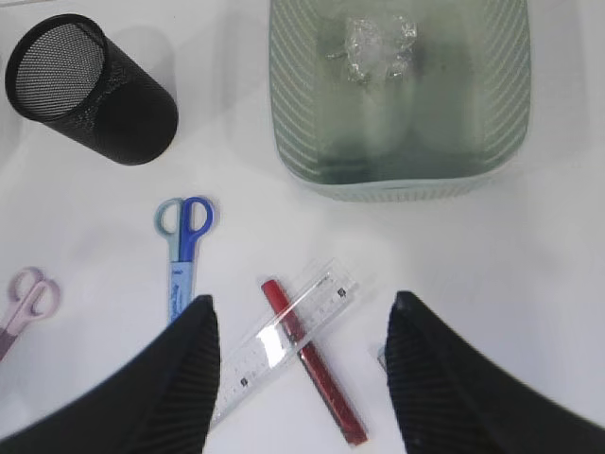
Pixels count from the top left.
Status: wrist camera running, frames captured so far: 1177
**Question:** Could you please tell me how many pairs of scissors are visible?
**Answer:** Two pairs

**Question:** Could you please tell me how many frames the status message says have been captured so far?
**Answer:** The status message says that 1177 frames have been captured so far.

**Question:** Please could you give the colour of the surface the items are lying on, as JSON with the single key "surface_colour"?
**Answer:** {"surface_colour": "white"}

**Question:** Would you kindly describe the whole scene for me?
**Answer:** Several craft or stationery items are spread out on a white surface, including blue and pink scissors, a dark red stick-like item and a long clear item. A black mesh cup lies on its side at the upper left, and a grey-green bin with some clear plastic in it is at the top. Two dark gripper fingers reach in from the bottom edge.

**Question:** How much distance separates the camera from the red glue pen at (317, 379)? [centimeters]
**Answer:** Close to 32.7 cm.

